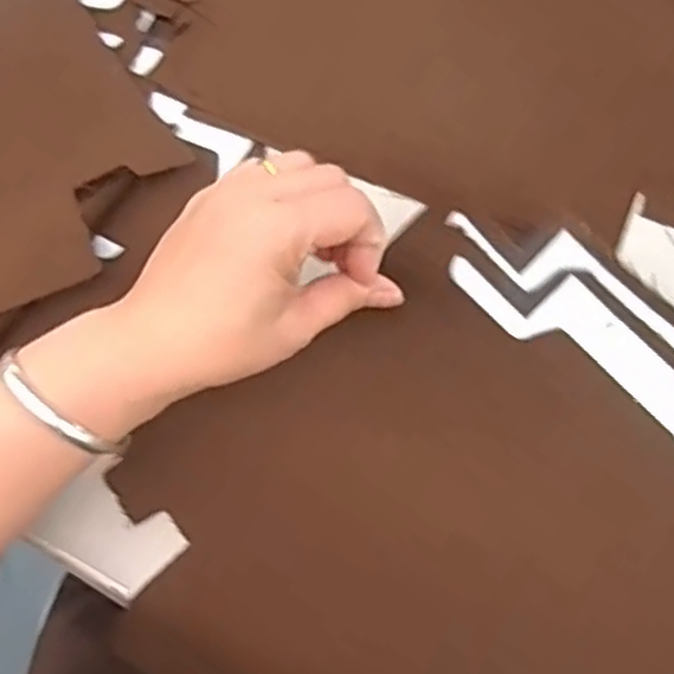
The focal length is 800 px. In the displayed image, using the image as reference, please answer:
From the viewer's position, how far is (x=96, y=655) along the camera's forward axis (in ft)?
1.864

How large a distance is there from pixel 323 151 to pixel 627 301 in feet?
0.632

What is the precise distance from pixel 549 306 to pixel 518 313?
0.016m

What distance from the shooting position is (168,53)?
48.6cm

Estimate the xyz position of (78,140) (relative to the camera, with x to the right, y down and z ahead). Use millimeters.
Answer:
(-140, -108, 449)

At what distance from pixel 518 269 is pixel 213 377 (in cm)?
15.9

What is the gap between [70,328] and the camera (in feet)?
1.090

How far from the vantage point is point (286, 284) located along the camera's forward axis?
12.54 inches

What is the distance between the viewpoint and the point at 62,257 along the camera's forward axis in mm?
417

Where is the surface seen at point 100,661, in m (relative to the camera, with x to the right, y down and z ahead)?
(-0.155, 0.215, 0.564)

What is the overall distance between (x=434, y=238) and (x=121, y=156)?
0.181 metres

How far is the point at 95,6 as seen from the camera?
496 millimetres

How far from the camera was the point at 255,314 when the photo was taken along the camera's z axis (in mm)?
318

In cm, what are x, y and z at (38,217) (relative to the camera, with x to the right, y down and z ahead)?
(-15.1, -6.2, 42.5)

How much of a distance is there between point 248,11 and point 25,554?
0.953 meters

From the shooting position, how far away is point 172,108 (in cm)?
46.6

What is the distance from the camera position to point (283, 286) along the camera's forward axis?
1.042ft
